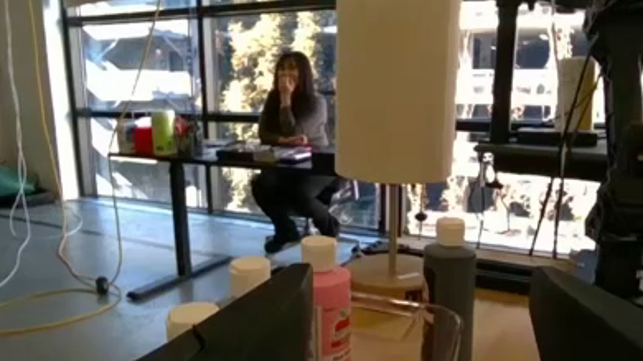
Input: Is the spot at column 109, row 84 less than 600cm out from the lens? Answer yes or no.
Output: yes
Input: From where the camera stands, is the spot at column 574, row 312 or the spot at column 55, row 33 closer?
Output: spot at column 574, row 312
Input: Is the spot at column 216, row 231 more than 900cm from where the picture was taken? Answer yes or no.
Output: no
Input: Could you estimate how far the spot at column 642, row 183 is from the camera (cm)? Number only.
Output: 62
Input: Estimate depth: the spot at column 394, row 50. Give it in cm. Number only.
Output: 62
